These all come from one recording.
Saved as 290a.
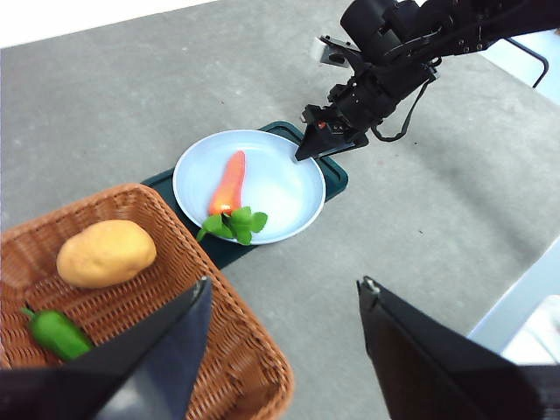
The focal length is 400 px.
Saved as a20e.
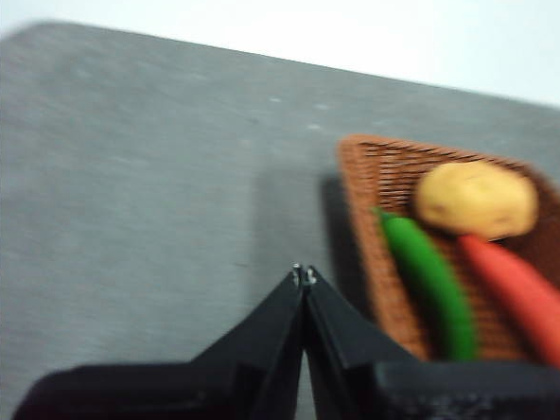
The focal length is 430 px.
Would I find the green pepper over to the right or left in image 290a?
left
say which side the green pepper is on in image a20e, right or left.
right
